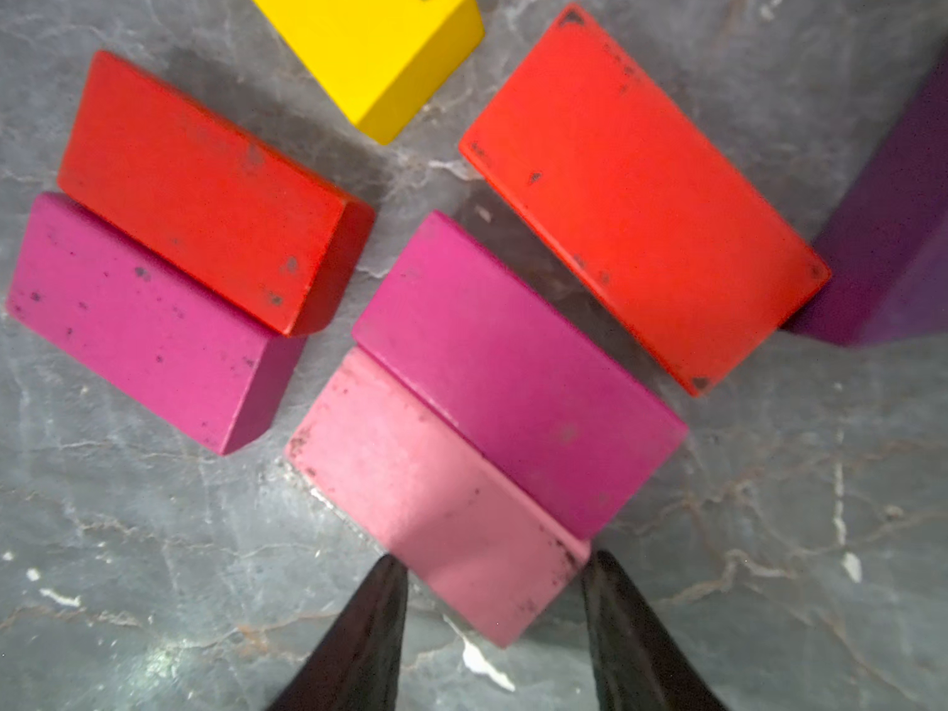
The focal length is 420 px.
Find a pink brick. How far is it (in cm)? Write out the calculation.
Pixel: (200, 363)
Opposite edges: (111, 381), (177, 270)
Size in the image = √((177 - 111)² + (381 - 270)²) = 129 px
Real size ≈ 2.9 cm
Distance from the camera = focal length × real size / size in the image = 420 × 2.9 / 129 = 9.4 cm
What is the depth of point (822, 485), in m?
0.09
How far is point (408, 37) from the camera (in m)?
0.07
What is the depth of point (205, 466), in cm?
11.0
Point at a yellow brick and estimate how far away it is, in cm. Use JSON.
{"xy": [376, 21], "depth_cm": 7.5}
